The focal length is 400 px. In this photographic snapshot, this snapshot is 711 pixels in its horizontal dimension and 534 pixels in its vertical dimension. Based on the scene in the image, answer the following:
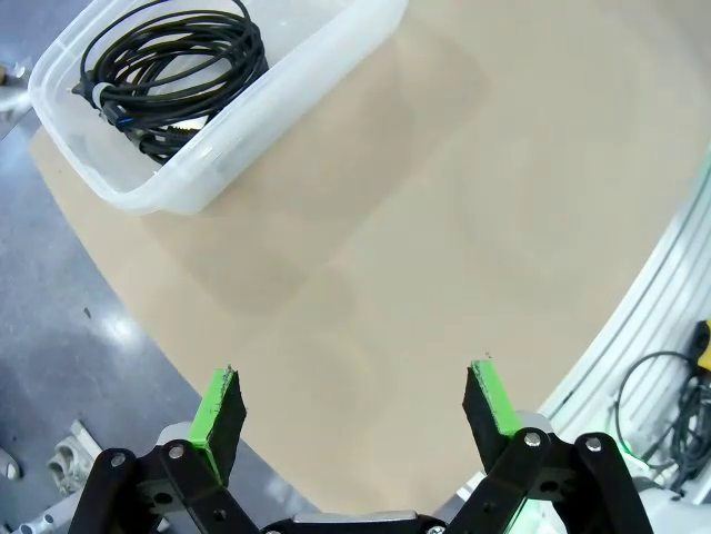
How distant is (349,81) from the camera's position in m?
0.355

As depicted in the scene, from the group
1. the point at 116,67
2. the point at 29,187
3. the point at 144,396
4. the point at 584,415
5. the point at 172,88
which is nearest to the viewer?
the point at 116,67

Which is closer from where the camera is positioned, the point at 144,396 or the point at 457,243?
the point at 457,243

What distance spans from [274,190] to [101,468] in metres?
0.293

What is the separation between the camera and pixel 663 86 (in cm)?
36.2

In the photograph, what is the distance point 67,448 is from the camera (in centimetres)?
109.5

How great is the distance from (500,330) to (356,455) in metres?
0.166

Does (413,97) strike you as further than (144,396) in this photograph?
No

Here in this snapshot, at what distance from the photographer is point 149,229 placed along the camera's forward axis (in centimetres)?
34.2

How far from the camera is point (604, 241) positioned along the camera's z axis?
0.343 meters

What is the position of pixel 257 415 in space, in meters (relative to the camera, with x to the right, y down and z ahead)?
(-0.084, 0.123, 0.328)

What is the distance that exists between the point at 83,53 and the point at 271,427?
370 mm

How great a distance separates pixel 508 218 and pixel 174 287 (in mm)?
307

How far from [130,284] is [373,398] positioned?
0.246 meters

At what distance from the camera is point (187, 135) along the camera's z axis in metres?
0.288

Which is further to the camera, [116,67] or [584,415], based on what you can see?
[584,415]

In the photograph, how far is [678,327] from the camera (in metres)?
0.482

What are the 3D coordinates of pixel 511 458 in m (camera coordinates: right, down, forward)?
(0.039, 0.045, 0.087)

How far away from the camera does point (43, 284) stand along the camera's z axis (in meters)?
1.237

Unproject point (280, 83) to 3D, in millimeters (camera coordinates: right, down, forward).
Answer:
(-50, -128, 248)

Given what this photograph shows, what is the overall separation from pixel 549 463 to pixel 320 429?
0.869 ft

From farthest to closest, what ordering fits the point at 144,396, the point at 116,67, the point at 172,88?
the point at 144,396
the point at 172,88
the point at 116,67

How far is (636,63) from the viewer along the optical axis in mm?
363
